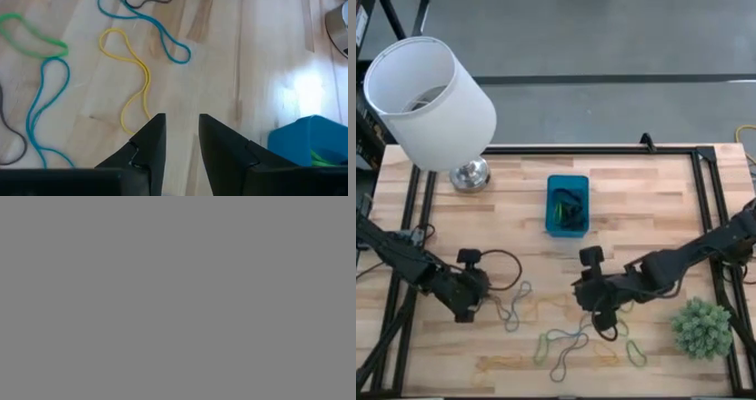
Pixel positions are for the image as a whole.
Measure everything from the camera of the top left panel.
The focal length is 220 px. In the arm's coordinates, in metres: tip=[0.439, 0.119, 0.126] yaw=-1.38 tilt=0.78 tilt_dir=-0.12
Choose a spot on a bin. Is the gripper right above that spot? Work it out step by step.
Bin: pixel (326, 144)
Going straight down, the gripper lands at: (140, 149)
Gap right in the picture ~ 0.271 m
Gap up in the picture ~ 0.015 m
Picture right, in the arm's axes = (cos(yaw), sin(yaw)) = (cos(-1.38), sin(-1.38)) = (0.190, -0.982)
Picture up, in the arm's axes = (-sin(yaw), cos(yaw)) = (0.982, 0.190)
Move = gap right * picture right + gap up * picture up = 0.271 * (0.190, -0.982) + 0.015 * (0.982, 0.190) = (0.066, -0.263) m
Target = tip + move = (0.439, 0.119) + (0.066, -0.263) = (0.505, -0.144) m
Length of the move = sqrt(0.066**2 + (-0.263)**2) = 0.271 m
Lined up (within 0.02 m)? 0.271 >= 0.02, so no
